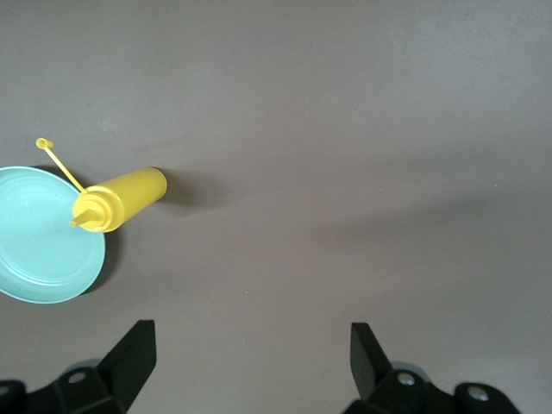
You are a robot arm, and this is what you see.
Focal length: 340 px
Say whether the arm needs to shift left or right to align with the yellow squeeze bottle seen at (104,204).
Left.
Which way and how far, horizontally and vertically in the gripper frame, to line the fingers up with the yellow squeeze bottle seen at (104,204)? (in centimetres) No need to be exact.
15 cm left, 5 cm up.
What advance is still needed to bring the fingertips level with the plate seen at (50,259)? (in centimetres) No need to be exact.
32 cm.
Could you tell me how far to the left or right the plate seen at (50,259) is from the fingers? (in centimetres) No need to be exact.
32 cm left.
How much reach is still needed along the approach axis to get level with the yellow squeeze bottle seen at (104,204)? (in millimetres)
159 mm.
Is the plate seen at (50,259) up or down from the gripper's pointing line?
Down.
